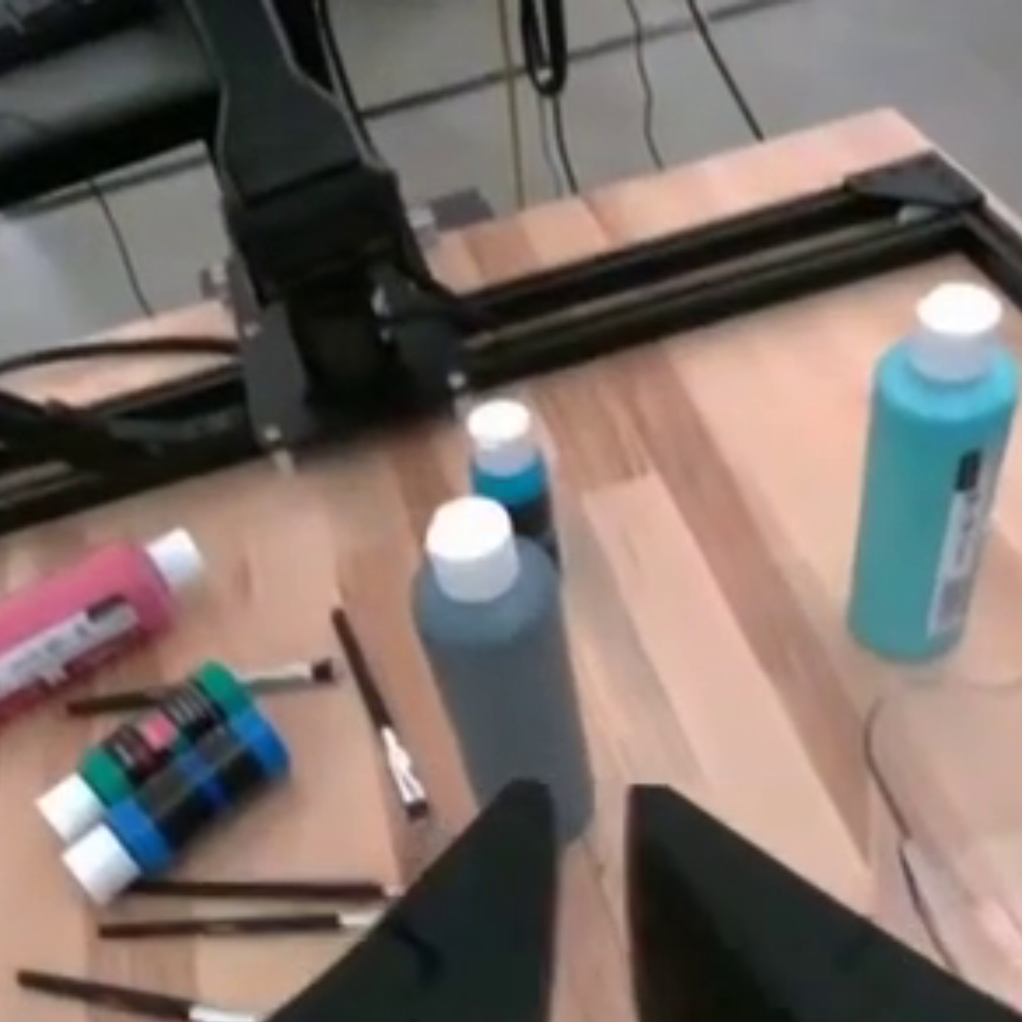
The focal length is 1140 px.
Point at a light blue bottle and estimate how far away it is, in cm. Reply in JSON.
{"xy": [946, 386], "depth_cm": 39.5}
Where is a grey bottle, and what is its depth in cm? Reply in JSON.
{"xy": [488, 582], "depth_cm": 35.6}
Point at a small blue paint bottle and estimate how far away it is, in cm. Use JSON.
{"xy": [502, 470], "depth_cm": 49.2}
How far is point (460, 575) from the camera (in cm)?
35.5
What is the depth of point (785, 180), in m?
0.744
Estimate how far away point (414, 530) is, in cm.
59.7
